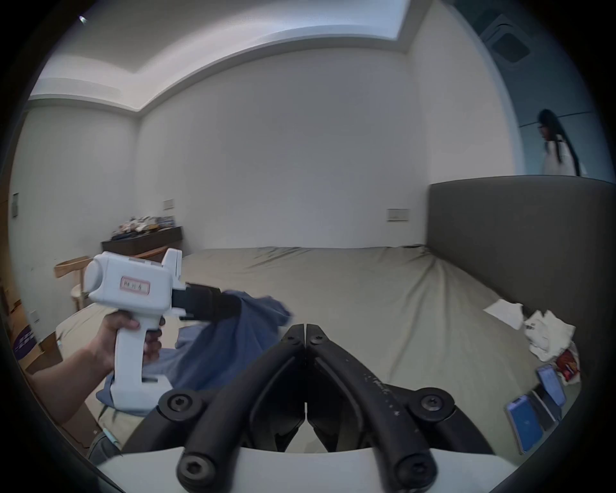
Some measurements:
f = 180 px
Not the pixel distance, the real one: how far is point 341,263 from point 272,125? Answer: 3.9 feet
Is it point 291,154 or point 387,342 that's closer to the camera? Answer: point 387,342
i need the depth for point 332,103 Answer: 3.7 feet
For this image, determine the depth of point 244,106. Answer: 4.0 feet
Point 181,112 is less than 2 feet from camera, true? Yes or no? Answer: no
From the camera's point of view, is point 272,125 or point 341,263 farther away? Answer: point 272,125
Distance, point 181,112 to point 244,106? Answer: 2.7 feet
